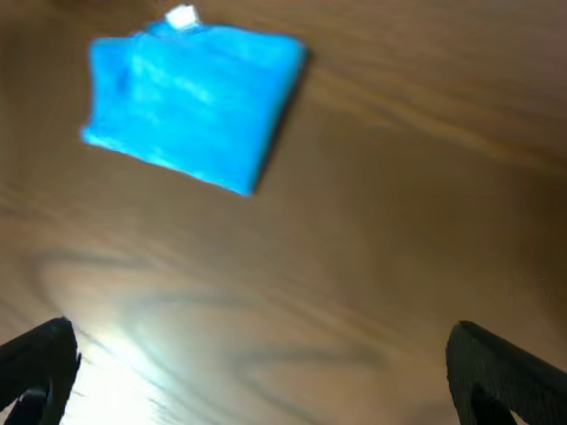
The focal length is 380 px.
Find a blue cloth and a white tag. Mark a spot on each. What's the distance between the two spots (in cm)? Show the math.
Blue cloth: pixel (193, 84), depth ≈ 30.6 cm
White tag: pixel (187, 21), depth ≈ 33.1 cm
Gap across the image ≈ 6.4 cm
Depth gap = 33.1 - 30.6 = 2.5 cm
Distance = sqrt(gap across the image^2 + depth gap^2) = sqrt(6.4^2 + 2.5^2) = 6.9 cm
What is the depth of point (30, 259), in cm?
32.6
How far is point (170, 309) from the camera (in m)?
0.307
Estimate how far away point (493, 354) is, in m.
0.077
